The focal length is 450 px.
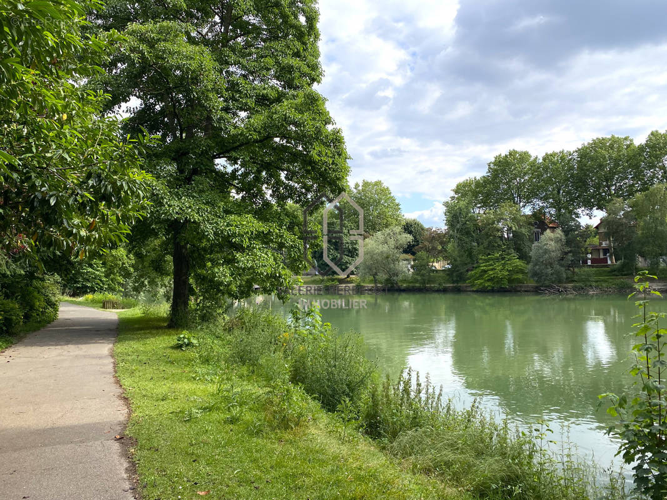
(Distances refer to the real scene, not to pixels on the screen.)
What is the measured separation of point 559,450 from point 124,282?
108ft

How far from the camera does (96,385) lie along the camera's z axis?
283 inches

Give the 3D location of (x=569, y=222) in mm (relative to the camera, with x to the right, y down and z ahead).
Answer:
(25241, -2972, 47844)

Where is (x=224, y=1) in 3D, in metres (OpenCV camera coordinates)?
(-3.43, -7.83, 14.12)

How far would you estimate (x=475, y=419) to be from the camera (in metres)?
6.59

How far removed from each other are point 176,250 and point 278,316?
3850 mm

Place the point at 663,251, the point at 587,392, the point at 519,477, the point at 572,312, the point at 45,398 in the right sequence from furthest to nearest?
1. the point at 663,251
2. the point at 572,312
3. the point at 587,392
4. the point at 45,398
5. the point at 519,477

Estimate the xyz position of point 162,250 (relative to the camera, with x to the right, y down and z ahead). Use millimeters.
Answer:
(-6091, 33, 15984)

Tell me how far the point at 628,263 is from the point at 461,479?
163 feet

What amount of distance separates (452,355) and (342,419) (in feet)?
29.1

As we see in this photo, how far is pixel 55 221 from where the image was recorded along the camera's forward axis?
12.9ft

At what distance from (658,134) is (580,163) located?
8.46 m

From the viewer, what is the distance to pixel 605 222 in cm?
4653

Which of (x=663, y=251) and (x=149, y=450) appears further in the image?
(x=663, y=251)

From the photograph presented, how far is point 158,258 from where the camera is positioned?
1728 centimetres

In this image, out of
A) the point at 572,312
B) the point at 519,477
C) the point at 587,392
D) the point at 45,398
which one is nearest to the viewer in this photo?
the point at 519,477

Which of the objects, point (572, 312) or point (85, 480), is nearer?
point (85, 480)

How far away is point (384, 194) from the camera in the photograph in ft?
229

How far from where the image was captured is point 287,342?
33.2 feet

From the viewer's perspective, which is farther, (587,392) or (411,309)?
(411,309)

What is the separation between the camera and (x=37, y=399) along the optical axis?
21.1 feet

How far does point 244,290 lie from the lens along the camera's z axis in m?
12.1

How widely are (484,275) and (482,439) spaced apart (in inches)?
1731
